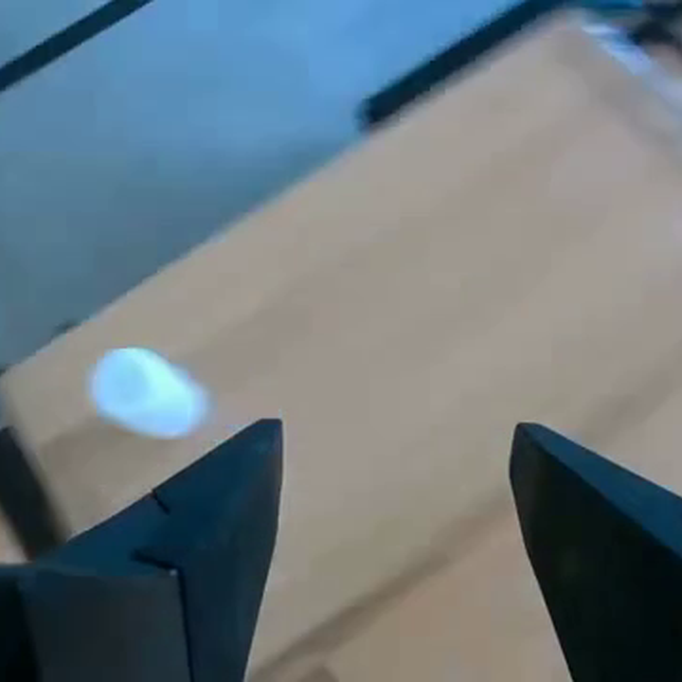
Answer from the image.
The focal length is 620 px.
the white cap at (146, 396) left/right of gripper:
Left.
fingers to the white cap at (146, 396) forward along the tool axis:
142 millimeters.
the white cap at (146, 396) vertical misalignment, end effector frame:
Down: 54 millimeters.
